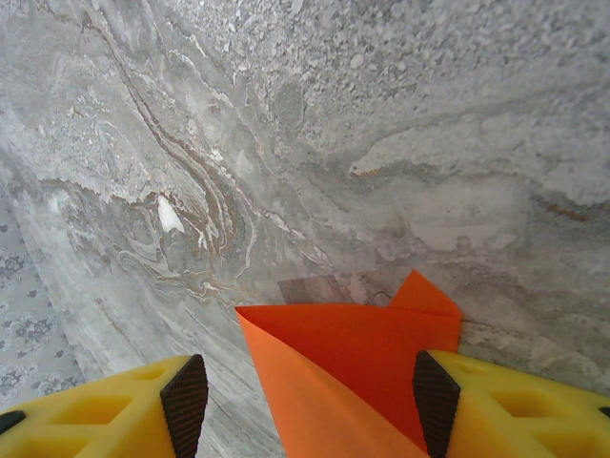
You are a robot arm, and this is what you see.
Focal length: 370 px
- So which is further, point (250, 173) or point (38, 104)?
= point (38, 104)
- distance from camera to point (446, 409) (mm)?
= 74
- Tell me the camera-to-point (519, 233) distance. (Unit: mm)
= 68
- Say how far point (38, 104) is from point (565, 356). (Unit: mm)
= 320
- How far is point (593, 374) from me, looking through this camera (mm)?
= 67
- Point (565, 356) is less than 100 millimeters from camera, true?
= Yes
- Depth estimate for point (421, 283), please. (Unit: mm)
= 86
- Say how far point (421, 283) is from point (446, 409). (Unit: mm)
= 27
